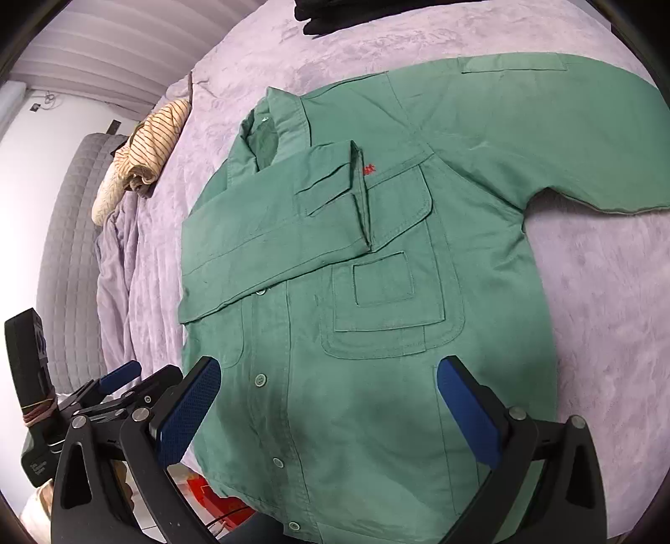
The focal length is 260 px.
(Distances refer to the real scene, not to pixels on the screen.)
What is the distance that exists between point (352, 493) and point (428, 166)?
31.3 cm

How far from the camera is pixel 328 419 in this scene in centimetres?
20.9

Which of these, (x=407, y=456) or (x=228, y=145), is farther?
(x=228, y=145)

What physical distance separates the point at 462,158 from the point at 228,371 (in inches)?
14.13

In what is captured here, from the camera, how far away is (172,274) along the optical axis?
48.9 centimetres

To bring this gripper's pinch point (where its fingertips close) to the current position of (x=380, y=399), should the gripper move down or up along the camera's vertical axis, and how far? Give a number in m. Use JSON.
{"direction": "down", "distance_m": 0.057}

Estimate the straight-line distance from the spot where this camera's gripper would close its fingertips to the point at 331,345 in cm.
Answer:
10.2

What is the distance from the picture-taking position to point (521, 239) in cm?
15.3

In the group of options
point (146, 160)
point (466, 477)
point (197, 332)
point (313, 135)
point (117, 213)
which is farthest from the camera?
point (117, 213)

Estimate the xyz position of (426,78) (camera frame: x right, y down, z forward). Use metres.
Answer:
(0.106, -0.221, 0.197)

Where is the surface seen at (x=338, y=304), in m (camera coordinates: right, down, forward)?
(0.009, 0.020, 0.237)

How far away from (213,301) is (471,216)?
345 mm

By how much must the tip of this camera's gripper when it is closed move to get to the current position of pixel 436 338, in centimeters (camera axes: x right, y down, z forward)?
(8.1, 0.6, 5.0)

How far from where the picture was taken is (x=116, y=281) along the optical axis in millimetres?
702

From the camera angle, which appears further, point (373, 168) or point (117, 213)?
point (117, 213)

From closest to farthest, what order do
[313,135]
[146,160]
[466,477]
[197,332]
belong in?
1. [466,477]
2. [313,135]
3. [197,332]
4. [146,160]

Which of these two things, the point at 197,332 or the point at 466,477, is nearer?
the point at 466,477

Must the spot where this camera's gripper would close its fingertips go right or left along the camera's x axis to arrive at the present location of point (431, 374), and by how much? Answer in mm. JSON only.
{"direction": "right", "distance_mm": 76}

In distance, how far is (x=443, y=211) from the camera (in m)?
0.192

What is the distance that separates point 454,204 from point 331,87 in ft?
0.771

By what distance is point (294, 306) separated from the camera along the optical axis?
268mm

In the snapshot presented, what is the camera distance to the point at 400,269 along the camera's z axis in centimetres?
20.8

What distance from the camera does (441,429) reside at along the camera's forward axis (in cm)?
15.5

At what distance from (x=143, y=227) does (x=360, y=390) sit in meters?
0.870

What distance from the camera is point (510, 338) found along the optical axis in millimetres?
146

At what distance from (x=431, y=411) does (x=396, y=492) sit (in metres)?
0.089

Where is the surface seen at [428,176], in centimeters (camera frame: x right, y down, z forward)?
(8.8, -9.4, 20.0)
